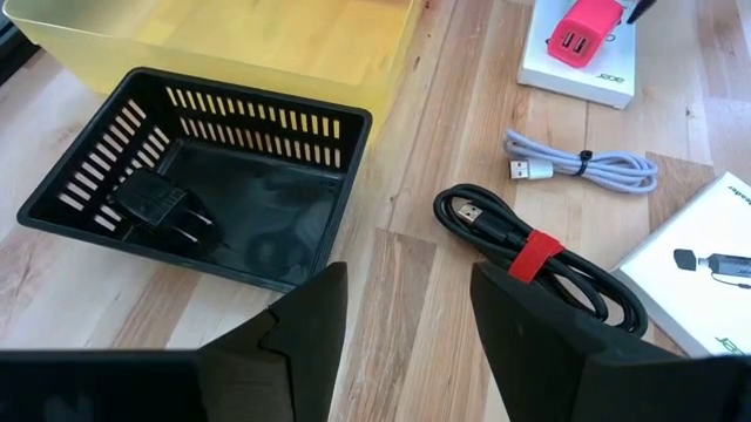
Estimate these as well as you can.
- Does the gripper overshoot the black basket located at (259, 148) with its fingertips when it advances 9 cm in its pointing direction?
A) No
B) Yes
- A
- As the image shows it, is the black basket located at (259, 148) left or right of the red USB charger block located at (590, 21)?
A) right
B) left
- B
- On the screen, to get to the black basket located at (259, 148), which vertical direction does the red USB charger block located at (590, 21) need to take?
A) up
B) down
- B
